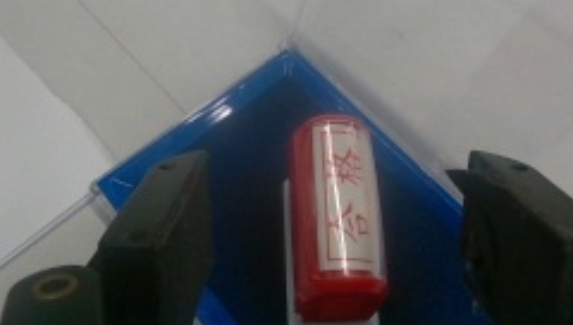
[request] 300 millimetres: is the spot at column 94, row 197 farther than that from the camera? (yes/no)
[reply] No.
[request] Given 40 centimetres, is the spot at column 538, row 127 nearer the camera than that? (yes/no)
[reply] Yes.
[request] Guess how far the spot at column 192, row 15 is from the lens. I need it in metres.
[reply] 0.217 metres.
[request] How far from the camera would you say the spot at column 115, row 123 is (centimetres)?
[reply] 19.5 centimetres.
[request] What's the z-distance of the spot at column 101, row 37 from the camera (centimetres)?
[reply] 21.2 centimetres.
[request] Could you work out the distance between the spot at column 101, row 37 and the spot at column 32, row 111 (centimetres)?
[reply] 4.1 centimetres.
